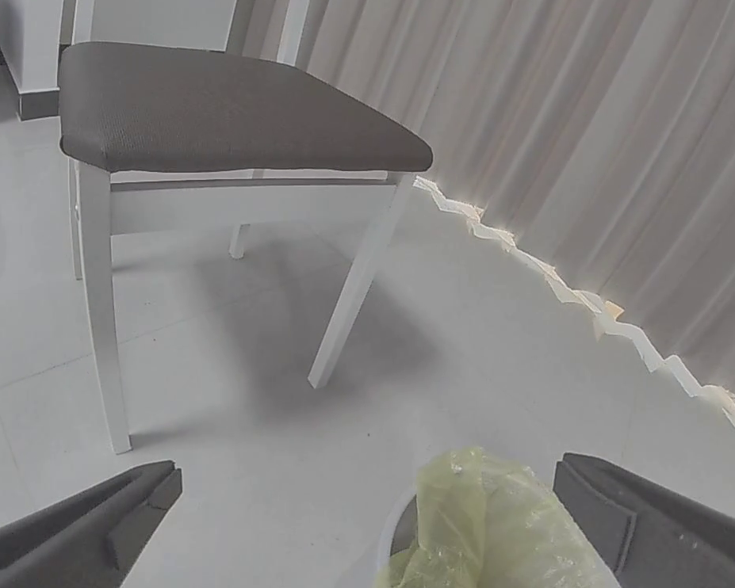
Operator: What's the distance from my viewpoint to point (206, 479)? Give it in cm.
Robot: 51.7 centimetres
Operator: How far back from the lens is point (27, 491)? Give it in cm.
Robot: 39.8 centimetres
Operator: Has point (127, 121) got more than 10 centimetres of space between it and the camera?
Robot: yes
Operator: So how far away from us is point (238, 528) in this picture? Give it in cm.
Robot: 48.3 centimetres
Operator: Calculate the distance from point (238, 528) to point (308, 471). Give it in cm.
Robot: 13.6 centimetres
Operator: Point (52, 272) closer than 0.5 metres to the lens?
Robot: no
